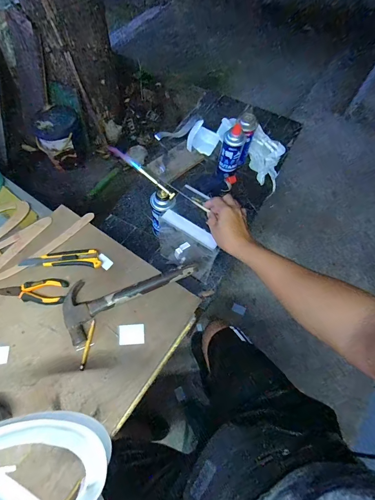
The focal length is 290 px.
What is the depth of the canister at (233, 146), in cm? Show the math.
Opposite edges: (239, 123), (223, 175)
Actual size parallel to the image plane ≈ 17.4 cm
Apparent size = sqrt((239 - 223)^2 + (175 - 123)^2) = 54 px
Depth = focal length * actual size / apparent size = 290 * 17.4 / 54 = 93.4 cm
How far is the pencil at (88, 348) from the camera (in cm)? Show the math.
Opposite edges: (94, 319), (81, 371)
Actual size parallel to the image plane ≈ 10.6 cm
Apparent size = sqrt((94 - 81)^2 + (371 - 319)^2) = 54 px
Depth = focal length * actual size / apparent size = 290 * 10.6 / 54 = 56.9 cm
